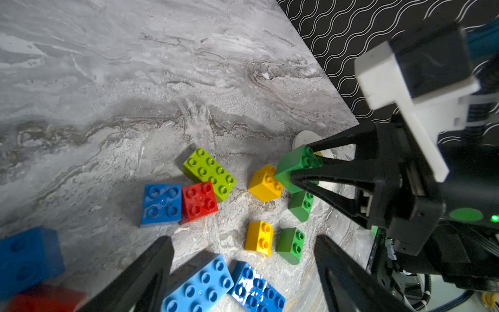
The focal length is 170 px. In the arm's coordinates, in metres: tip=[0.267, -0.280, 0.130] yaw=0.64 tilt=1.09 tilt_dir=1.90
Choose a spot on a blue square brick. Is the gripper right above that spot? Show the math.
Blue square brick: at (42, 256)
Spot straight below the gripper: (189, 252)
Gap right in the image ~ -0.102 m
Gap up in the image ~ -0.004 m
Image right, in the arm's axes = (cos(yaw), sin(yaw)) = (cos(0.64), sin(0.64)) = (0.802, 0.597)
Image up, in the arm's axes = (-sin(yaw), cos(yaw)) = (-0.597, 0.802)
Move = gap right * image right + gap up * image up = -0.102 * (0.802, 0.597) + (-0.004) * (-0.597, 0.802) = (-0.079, -0.064) m
New position = tip + move = (0.267, -0.280) + (-0.079, -0.064) = (0.188, -0.344) m
Distance to move = sqrt((-0.079)**2 + (-0.064)**2) = 0.102 m
Lined up (within 0.02 m)? 0.102 >= 0.02, so no
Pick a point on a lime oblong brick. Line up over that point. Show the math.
Lime oblong brick: at (205, 170)
Spot straight below the gripper: (189, 252)
Gap right in the image ~ 0.001 m
Gap up in the image ~ 0.079 m
Image right, in the arm's axes = (cos(yaw), sin(yaw)) = (cos(0.64), sin(0.64)) = (0.802, 0.597)
Image up, in the arm's axes = (-sin(yaw), cos(yaw)) = (-0.597, 0.802)
Move = gap right * image right + gap up * image up = 0.001 * (0.802, 0.597) + 0.079 * (-0.597, 0.802) = (-0.046, 0.064) m
New position = tip + move = (0.267, -0.280) + (-0.046, 0.064) = (0.221, -0.216) m
Distance to move = sqrt((-0.046)**2 + 0.064**2) = 0.079 m
Lined up before moving (within 0.02 m)? 0.079 >= 0.02, so no
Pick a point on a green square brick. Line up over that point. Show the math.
Green square brick: at (291, 238)
Spot straight below the gripper: (189, 252)
Gap right in the image ~ 0.126 m
Gap up in the image ~ 0.015 m
Image right, in the arm's axes = (cos(yaw), sin(yaw)) = (cos(0.64), sin(0.64)) = (0.802, 0.597)
Image up, in the arm's axes = (-sin(yaw), cos(yaw)) = (-0.597, 0.802)
Move = gap right * image right + gap up * image up = 0.126 * (0.802, 0.597) + 0.015 * (-0.597, 0.802) = (0.092, 0.087) m
New position = tip + move = (0.267, -0.280) + (0.092, 0.087) = (0.359, -0.193) m
Distance to move = sqrt(0.092**2 + 0.087**2) = 0.127 m
Lined up before moving (within 0.02 m)? 0.127 >= 0.02, so no
